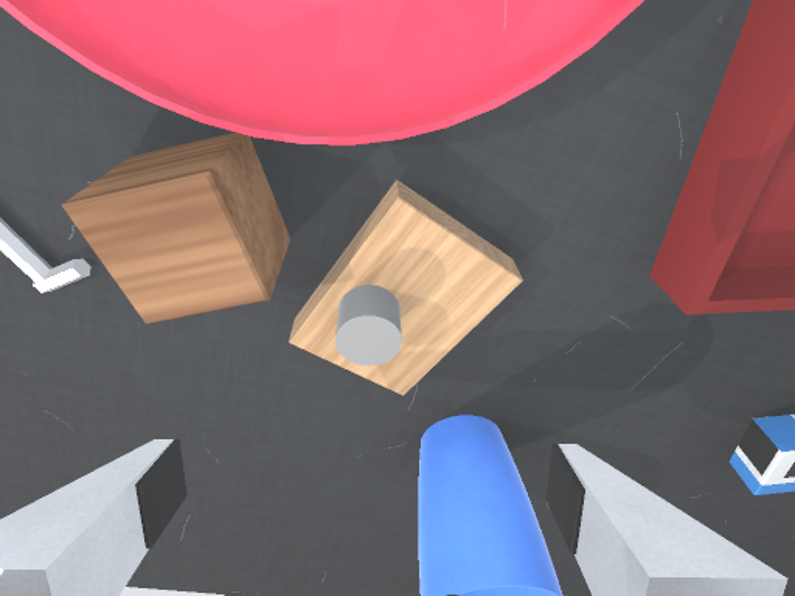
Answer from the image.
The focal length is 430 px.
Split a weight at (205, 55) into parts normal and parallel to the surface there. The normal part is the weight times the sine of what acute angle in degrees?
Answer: 62 degrees.
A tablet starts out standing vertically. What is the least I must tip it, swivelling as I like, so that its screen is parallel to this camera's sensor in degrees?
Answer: 54 degrees.
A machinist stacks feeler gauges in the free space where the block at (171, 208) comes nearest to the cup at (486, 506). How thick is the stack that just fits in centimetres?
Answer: 11.8 cm.
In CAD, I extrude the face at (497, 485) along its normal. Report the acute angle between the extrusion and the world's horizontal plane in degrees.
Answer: 5 degrees.
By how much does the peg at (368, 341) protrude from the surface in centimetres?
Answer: 1.8 cm.
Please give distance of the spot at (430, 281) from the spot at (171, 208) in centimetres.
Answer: 8.4 cm.
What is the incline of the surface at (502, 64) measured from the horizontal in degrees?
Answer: 42 degrees.
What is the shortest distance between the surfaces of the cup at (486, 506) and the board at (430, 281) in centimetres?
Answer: 4.0 cm.
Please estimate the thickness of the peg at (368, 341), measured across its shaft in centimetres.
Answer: 2.2 cm.
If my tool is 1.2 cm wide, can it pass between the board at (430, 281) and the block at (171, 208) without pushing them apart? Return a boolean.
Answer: True
